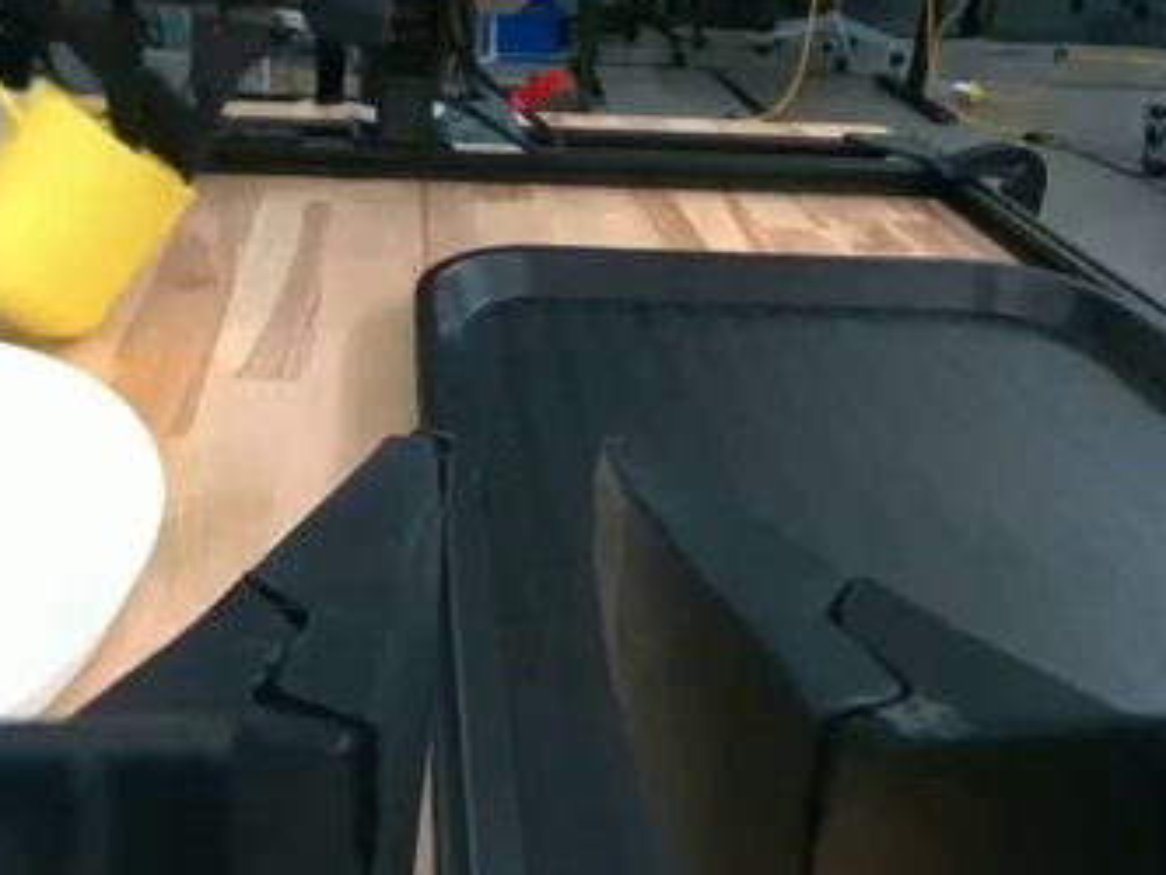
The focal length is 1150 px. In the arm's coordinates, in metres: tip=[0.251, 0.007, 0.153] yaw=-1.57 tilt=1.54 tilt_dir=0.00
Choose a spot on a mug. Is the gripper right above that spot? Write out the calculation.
Mug: at (50, 204)
Where the gripper would land: below the image
Offset right in the image ≈ -0.167 m
Offset up in the image ≈ 0.354 m
Image right, in the arm's axes = (cos(yaw), sin(yaw)) = (cos(-1.57), sin(-1.57)) = (0.001, -1.000)
Image up, in the arm's axes = (-sin(yaw), cos(yaw)) = (1.000, 0.001)
Move = offset right × image right + offset up × image up = -0.167 × (0.001, -1.000) + 0.354 × (1.000, 0.001) = (0.354, 0.167) m
Target = tip + move = (0.251, 0.007) + (0.354, 0.167) = (0.605, 0.174) m
Distance to move = √(0.354² + 0.167²) = 0.391 m
Lined up (within 0.02 m)? 0.391 ≥ 0.02, so no
